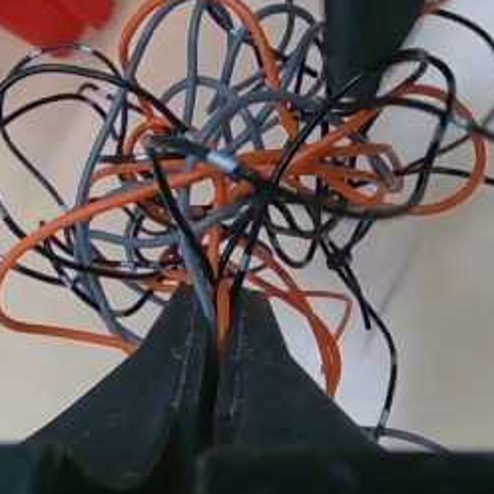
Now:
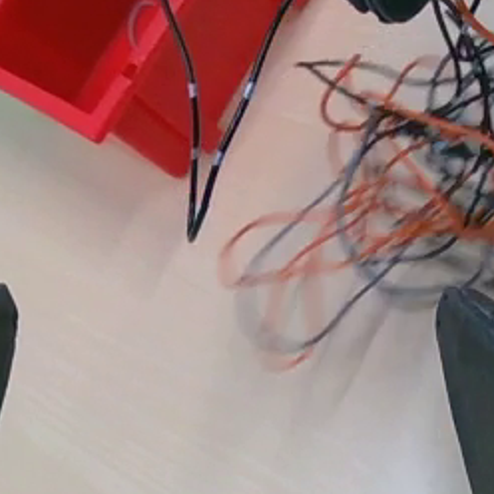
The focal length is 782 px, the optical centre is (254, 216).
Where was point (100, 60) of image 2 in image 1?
out of view
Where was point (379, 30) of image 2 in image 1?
out of view
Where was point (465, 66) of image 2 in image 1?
out of view
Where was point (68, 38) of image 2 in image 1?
out of view
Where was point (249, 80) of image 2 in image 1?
out of view
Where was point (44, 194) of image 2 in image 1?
out of view
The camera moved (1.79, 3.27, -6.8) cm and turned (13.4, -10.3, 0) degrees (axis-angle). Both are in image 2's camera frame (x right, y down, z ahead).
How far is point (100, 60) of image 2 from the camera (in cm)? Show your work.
In image 1: out of view, so can't triangulate
Depth ≈ 45.9 cm
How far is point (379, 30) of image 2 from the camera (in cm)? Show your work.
In image 1: out of view, so can't triangulate
Depth ≈ 38.5 cm
